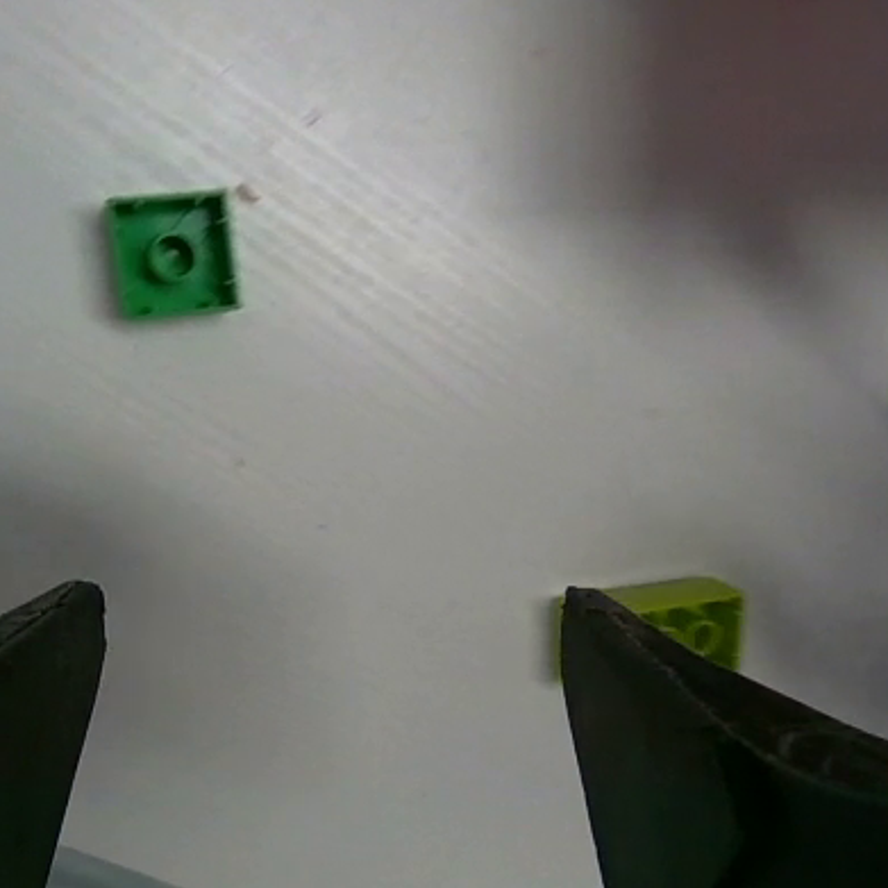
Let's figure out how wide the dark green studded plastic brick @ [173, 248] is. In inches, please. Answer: 1.3 inches
